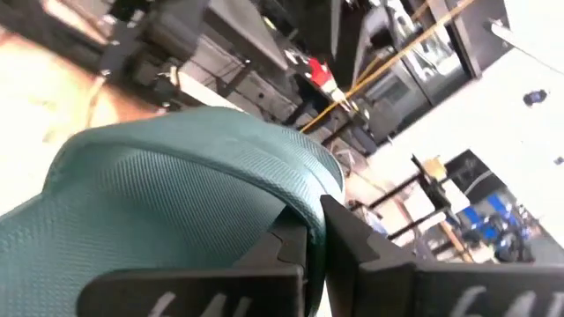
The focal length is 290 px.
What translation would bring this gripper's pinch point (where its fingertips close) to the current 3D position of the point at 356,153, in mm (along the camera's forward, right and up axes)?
(4583, 1107, 106)

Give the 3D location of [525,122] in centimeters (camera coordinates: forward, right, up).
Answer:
(375.3, 315.0, 48.1)

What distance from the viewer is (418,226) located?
316.5 centimetres

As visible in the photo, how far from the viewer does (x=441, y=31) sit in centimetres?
377.6

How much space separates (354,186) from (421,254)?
1382 millimetres

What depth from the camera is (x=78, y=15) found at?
51.7 cm

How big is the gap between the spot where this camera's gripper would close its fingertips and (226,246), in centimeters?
4.9

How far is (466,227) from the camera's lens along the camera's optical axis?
3.022 metres

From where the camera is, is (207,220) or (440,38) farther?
(440,38)

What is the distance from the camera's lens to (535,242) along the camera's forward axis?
10.743 feet

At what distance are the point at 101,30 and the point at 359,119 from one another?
2.867m

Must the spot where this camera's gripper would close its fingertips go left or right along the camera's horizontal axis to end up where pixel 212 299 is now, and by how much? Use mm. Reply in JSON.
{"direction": "left", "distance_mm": 20}

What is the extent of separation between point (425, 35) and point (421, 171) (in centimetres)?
191.3

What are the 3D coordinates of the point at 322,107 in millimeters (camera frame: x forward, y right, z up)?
(2935, 355, 525)

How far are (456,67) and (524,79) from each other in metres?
0.847

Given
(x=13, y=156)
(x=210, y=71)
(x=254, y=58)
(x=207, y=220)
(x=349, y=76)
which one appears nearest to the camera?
(x=207, y=220)

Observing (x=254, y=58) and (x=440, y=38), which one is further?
(x=440, y=38)

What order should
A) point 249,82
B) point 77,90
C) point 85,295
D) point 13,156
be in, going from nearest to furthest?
point 85,295
point 13,156
point 77,90
point 249,82

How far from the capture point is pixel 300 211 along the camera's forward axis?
0.273 ft

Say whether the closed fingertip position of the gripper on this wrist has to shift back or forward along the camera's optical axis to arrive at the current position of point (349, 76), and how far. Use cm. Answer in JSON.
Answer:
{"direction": "forward", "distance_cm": 10.7}

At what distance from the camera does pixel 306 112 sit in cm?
329.9

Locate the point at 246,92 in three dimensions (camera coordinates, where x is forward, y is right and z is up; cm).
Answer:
(326.2, -48.0, 75.5)

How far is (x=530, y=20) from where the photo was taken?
11.331 ft

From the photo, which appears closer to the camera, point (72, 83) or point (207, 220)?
point (207, 220)

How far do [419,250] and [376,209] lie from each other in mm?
1123

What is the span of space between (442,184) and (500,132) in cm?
164.6

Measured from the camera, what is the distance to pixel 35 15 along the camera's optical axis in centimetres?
39.5
